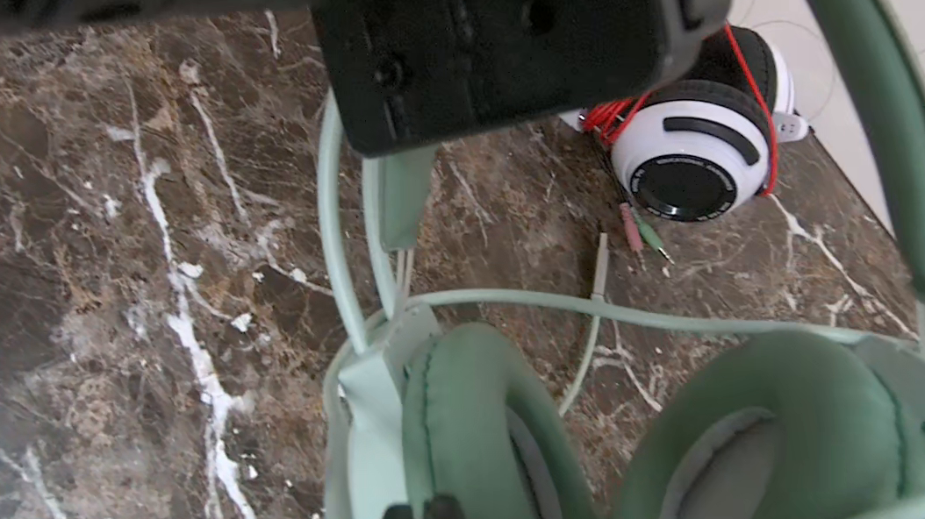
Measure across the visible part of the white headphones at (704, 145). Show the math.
Actual span ≈ 13.1 cm
Edges: (644, 207), (786, 63)
Span in pixels = √((786 − 644)² + (207 − 63)²) = 202 px
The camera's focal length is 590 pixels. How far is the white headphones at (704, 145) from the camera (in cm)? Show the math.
Depth = focal length × actual span ÷ span in pixels = 590 × 13.1 ÷ 202 = 38.3 cm
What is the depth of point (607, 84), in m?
0.081
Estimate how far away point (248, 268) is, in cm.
33.3
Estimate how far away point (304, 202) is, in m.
0.359
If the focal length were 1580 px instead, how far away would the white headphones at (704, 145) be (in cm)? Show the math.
Depth = focal length × actual span ÷ span in pixels = 1580 × 13.1 ÷ 202 = 102.5 cm
